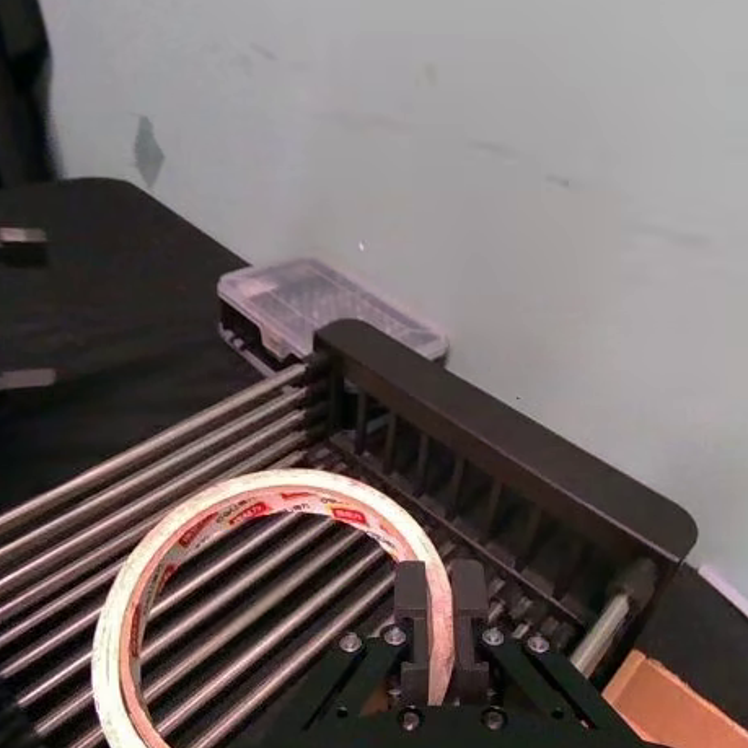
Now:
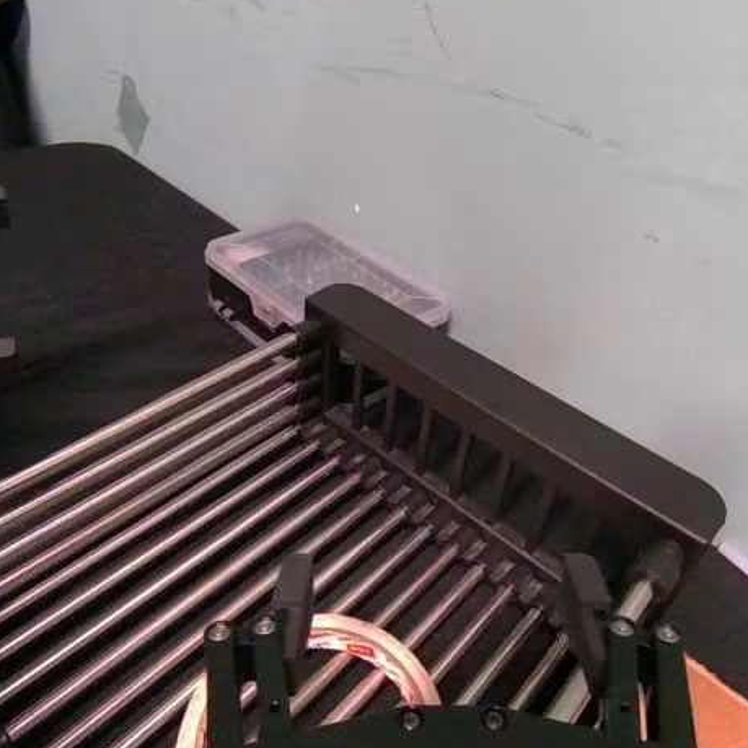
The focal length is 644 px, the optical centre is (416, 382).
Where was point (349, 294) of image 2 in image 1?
[357, 329]
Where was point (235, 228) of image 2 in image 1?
[246, 263]
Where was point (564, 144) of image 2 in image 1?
[553, 195]
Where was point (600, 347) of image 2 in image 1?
[587, 381]
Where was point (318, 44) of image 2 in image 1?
[328, 96]
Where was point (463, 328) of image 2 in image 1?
[459, 360]
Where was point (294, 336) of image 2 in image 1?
[303, 367]
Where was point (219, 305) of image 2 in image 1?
[229, 335]
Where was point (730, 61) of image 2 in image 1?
[699, 128]
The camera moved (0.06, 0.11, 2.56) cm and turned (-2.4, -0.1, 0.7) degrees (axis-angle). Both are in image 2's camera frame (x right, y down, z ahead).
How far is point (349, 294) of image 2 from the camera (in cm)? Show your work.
Same point in image 1: (357, 329)
Lens distortion: small
Corrected for the turn = (357, 329) rotated by (2.4, 0.1, -0.7) degrees = (357, 302)
Shift in x = 357 - 349 = 8 px, too small to triangulate
Depth by eye: about 33.8 cm
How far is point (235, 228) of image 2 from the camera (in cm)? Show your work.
Same point in image 1: (246, 263)
Lens distortion: small
Corrected for the turn = (246, 263) rotated by (2.4, 0.1, -0.7) degrees = (244, 237)
Shift in x = 244 - 235 = 9 px, too small to triangulate
Depth by eye: about 57.9 cm
